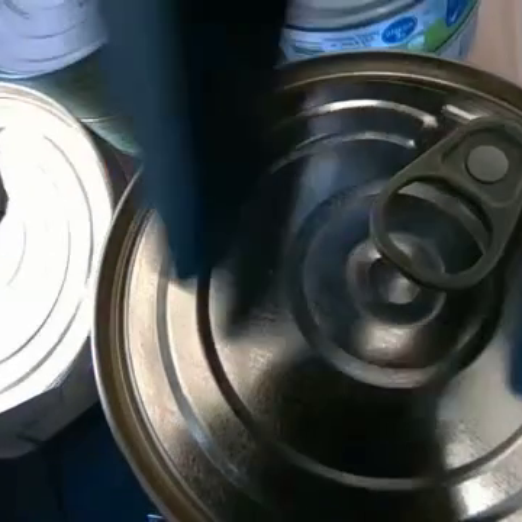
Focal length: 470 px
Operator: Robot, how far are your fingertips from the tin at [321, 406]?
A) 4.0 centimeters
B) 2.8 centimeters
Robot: A
